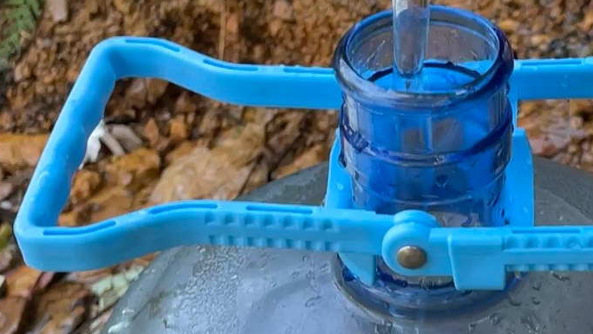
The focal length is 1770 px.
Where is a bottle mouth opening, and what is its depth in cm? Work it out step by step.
Pixel: (444, 67)
Edges: (334, 68), (512, 55)
Span in the image = √((512 − 334)² + (68 − 55)²) = 178 px
True span ≈ 5.4 cm
Depth = focal length × true span ÷ span in the image = 1770 × 5.4 ÷ 178 = 53.7 cm
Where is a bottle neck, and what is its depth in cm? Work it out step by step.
Pixel: (427, 137)
Edges: (420, 310), (434, 7)
Span in the image = √((434 − 420)² + (310 − 7)²) = 303 px
True span ≈ 8.8 cm
Depth = focal length × true span ÷ span in the image = 1770 × 8.8 ÷ 303 = 51.4 cm
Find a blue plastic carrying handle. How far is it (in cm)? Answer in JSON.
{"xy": [420, 227], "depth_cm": 48.5}
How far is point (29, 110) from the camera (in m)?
1.212
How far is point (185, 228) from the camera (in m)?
0.481
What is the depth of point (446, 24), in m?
0.543
